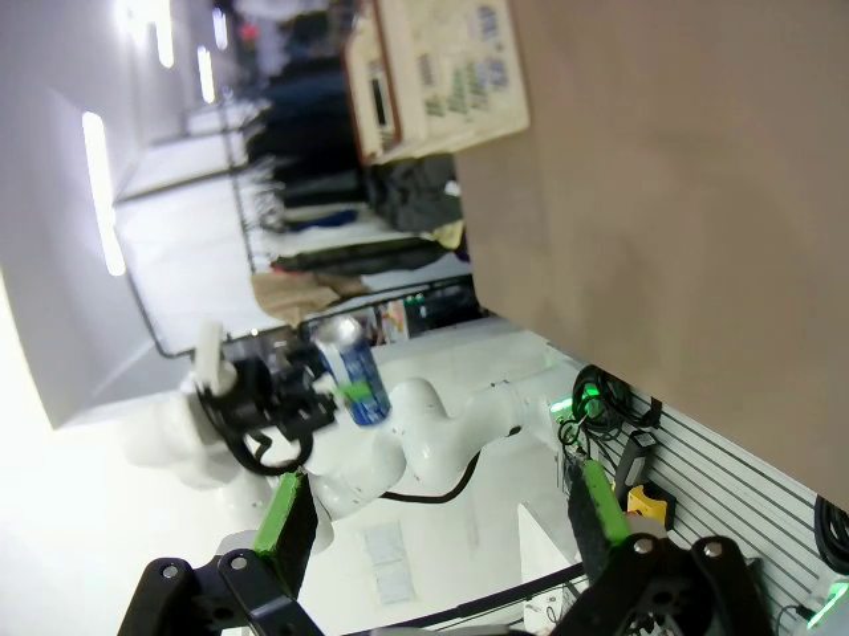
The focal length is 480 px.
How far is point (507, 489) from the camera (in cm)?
191.1
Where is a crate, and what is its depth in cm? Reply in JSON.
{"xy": [434, 72], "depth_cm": 60.1}
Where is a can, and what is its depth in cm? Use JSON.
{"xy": [342, 345], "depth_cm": 49.4}
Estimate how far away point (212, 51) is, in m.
1.649
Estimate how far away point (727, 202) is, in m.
0.355
